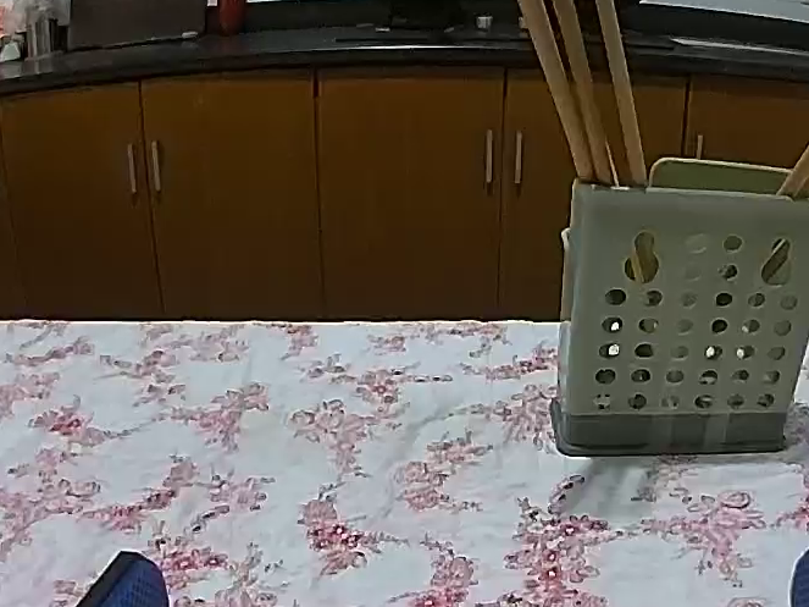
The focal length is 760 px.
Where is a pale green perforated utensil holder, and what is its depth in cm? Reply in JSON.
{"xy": [697, 275], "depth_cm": 34.7}
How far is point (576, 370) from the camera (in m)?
0.371
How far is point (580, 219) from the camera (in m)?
0.334
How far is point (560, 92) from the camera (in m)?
0.296
